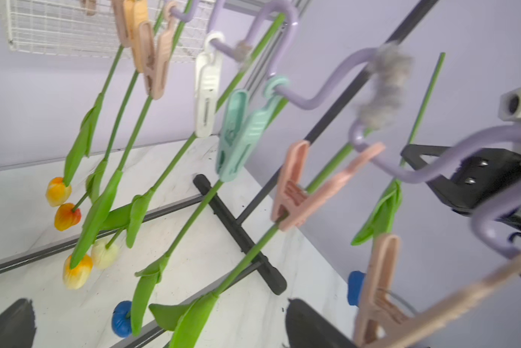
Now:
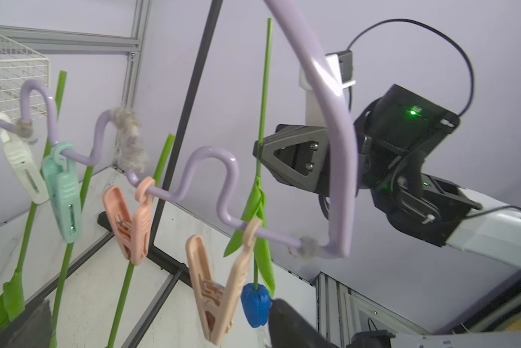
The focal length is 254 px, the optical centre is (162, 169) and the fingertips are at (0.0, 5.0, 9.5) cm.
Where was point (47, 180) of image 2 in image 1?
[228, 113]
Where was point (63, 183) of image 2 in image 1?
[256, 119]
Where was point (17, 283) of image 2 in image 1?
[147, 199]
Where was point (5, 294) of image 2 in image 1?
[134, 204]
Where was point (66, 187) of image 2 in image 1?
[256, 125]
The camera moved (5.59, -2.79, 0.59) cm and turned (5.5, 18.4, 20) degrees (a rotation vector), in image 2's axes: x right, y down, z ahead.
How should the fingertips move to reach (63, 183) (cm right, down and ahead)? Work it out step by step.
Match in image 1: (256, 119)
Lens distortion: small
Without the rotation = (256, 119) rotated by (-5.5, -18.4, -20) degrees = (154, 132)
Parallax in x = 154 - 63 = 91 px
Pixels from centre = 154 - 162 = -8 px
Depth = (focal length * move right - pixels from centre * move ahead) / parallax = (254 * 5.59 - (-8) * 0.59) / 91 = (1419.86 - (-4.72)) / 91 = 1424.58 / 91 = 15.7 cm
Right of the camera = (x - centre x) * depth / focal length = (63 - 162) * 15.7 / 254 = -6.1 cm
Down from the camera = (y - centre y) * depth / focal length = (183 - 169) * 15.7 / 254 = 0.9 cm
Offset = (right, down, depth) - fingertips = (-6.1, 0.9, 15.7) - (0.0, 5.0, 9.5) = (-6.1, -4.1, 6.2) cm
Between the fingers? no
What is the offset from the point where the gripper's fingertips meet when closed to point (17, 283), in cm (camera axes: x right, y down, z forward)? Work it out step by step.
Match in image 1: (147, 199)
Lens distortion: small
Without the rotation = (147, 199) rotated by (-5.5, -18.4, -20) degrees = (78, 245)
Parallax in x = 78 - 17 = 61 px
Pixels from centre = 78 - 162 = -84 px
Depth = (focal length * move right - pixels from centre * move ahead) / parallax = (254 * 5.59 - (-84) * 0.59) / 61 = (1419.86 - (-49.56)) / 61 = 1469.42 / 61 = 24.1 cm
Right of the camera ~ -13.8 cm
Down from the camera ~ 10.1 cm
Offset = (right, down, depth) - fingertips = (-13.8, 10.1, 24.1) - (0.0, 5.0, 9.5) = (-13.8, 5.1, 14.6) cm
Between the fingers? no
